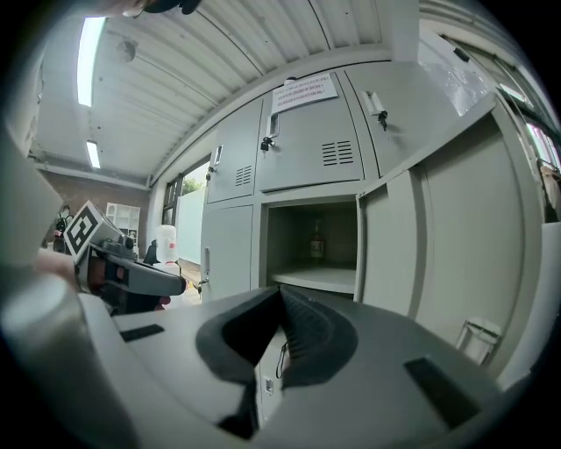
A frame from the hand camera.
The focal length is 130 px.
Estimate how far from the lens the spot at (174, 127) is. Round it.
1.58 metres
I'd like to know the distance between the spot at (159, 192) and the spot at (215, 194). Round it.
4.07 metres
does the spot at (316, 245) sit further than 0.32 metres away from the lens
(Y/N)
Y
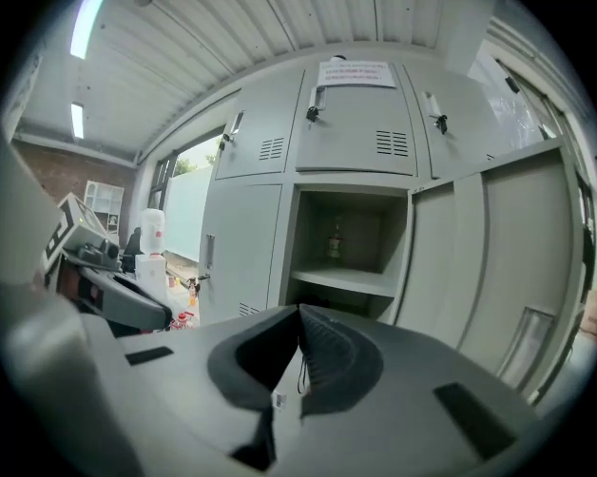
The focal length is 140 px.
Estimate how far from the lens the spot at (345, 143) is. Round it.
0.27 metres
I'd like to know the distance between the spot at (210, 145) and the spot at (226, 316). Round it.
2.49 metres
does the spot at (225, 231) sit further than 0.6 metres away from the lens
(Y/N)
N
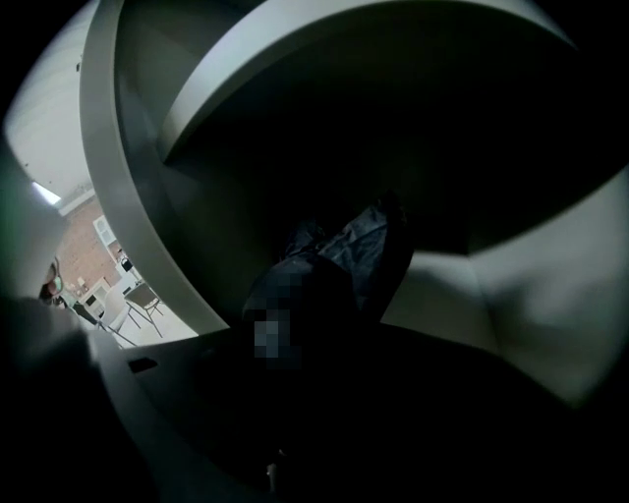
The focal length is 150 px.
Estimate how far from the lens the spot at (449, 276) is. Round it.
0.16 metres
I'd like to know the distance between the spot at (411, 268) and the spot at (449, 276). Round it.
0.06 metres
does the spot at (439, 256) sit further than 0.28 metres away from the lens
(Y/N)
N
